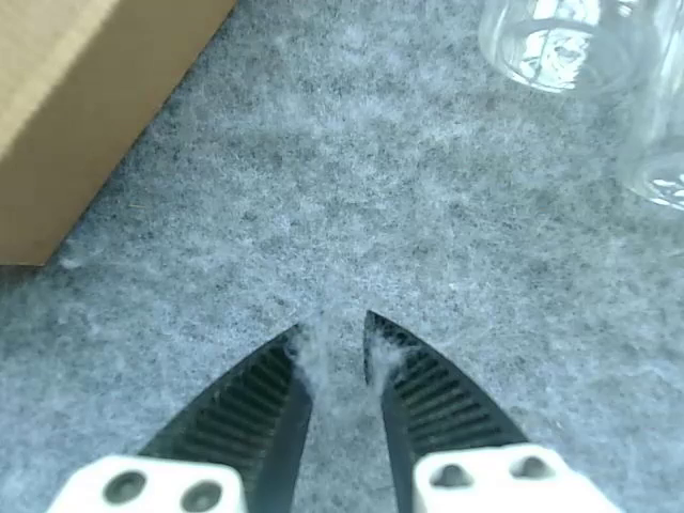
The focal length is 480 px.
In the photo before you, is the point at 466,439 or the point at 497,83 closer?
the point at 466,439

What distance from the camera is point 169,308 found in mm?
135

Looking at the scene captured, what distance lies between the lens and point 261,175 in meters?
0.136

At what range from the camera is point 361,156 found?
0.445ft

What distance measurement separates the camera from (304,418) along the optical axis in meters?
0.111

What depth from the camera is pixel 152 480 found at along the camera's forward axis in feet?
0.243

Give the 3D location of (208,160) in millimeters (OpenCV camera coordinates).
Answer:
(-37, -27, 137)

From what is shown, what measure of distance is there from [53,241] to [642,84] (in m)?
0.168

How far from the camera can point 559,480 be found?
0.239ft

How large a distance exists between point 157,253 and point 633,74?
0.465 feet

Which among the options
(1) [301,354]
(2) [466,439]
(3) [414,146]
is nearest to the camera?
(2) [466,439]

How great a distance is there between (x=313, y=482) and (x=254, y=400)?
0.045 m

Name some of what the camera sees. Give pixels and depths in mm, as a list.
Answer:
- box wall (86, 96): 108 mm

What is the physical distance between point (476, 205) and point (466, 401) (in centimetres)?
5.8

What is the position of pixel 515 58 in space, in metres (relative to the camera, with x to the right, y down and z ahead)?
(0.049, -0.055, 0.136)

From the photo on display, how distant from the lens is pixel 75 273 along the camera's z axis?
5.35 inches

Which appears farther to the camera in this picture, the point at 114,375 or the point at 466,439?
the point at 114,375

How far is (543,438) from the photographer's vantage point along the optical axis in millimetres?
129
